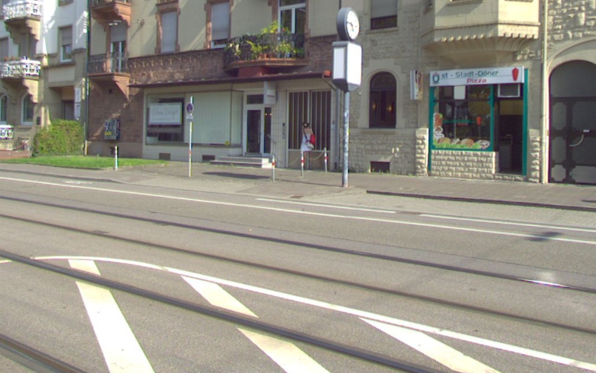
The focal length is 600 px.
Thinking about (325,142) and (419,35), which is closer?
(419,35)

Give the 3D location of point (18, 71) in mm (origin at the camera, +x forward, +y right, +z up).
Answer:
(34030, -16439, 6505)

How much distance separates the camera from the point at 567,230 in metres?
11.4

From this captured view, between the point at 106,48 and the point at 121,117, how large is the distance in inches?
153

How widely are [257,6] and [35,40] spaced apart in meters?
16.9

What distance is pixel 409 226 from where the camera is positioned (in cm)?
1108

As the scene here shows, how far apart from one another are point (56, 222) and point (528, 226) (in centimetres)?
873

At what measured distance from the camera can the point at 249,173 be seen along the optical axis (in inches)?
889

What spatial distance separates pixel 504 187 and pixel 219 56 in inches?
543

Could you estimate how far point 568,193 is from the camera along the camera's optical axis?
52.5 ft

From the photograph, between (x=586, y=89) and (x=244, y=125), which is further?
(x=244, y=125)

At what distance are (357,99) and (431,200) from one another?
717cm

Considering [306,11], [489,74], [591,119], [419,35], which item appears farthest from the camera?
[306,11]

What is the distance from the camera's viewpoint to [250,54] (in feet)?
81.7

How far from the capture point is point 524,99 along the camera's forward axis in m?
18.9

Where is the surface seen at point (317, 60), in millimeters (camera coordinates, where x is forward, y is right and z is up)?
(22892, 768, 4740)

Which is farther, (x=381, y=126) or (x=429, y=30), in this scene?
(x=381, y=126)

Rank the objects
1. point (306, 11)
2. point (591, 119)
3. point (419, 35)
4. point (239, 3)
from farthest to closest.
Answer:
1. point (239, 3)
2. point (306, 11)
3. point (419, 35)
4. point (591, 119)

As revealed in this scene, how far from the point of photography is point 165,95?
28.2 meters

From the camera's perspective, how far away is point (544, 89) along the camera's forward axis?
18.0m

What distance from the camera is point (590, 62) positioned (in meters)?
17.5

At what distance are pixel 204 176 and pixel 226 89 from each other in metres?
5.84

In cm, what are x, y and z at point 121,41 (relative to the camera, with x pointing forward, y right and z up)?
(3049, -926, 739)
